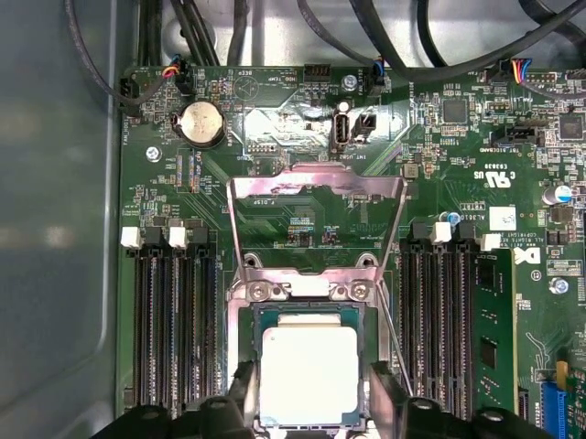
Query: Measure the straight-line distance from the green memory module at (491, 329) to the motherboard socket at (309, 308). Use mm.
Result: 79 mm
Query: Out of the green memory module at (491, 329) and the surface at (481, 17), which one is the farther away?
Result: the surface at (481, 17)
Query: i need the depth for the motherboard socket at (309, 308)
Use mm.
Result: 168 mm
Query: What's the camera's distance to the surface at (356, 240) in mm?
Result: 175 mm
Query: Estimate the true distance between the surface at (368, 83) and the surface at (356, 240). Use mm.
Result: 76 mm
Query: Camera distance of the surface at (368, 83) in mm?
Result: 175 mm
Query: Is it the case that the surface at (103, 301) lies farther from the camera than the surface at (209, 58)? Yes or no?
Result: no
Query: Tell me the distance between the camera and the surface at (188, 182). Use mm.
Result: 175 mm
